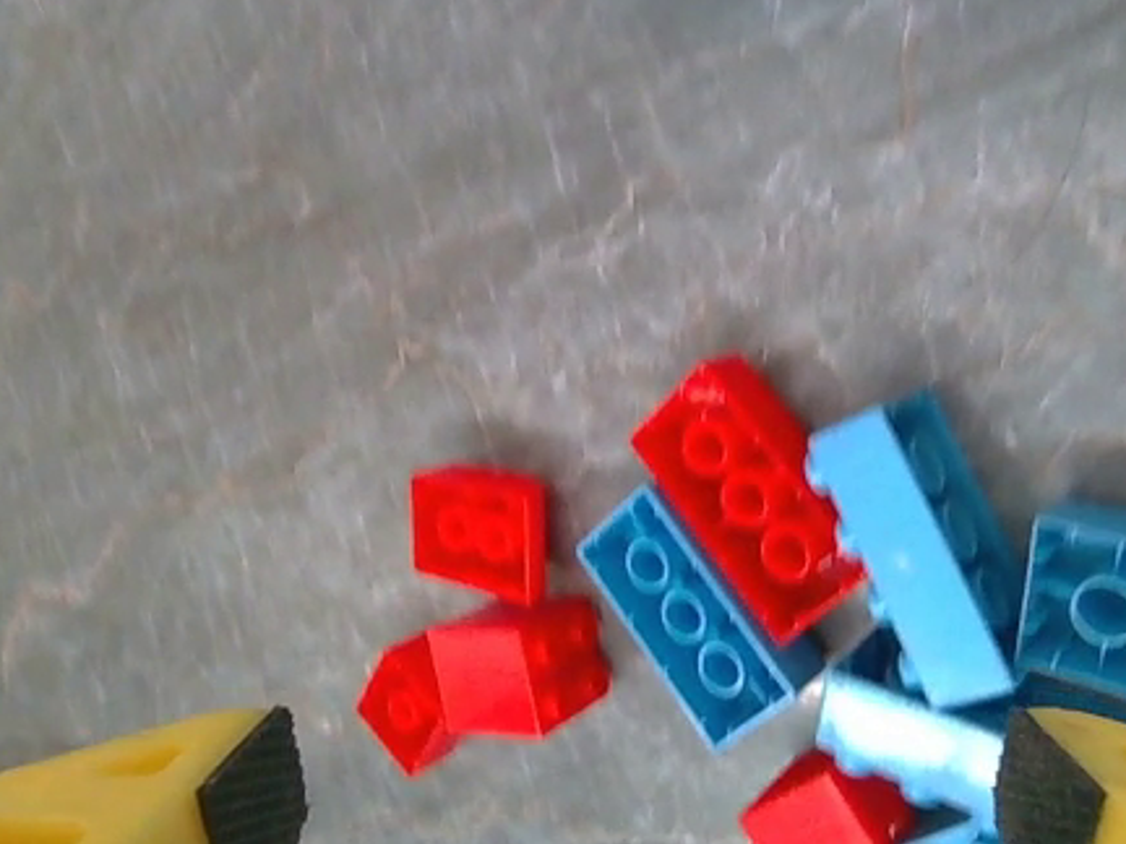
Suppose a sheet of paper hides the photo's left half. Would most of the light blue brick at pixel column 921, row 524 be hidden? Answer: no
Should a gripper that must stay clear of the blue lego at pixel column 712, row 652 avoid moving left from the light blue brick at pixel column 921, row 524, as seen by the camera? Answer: yes
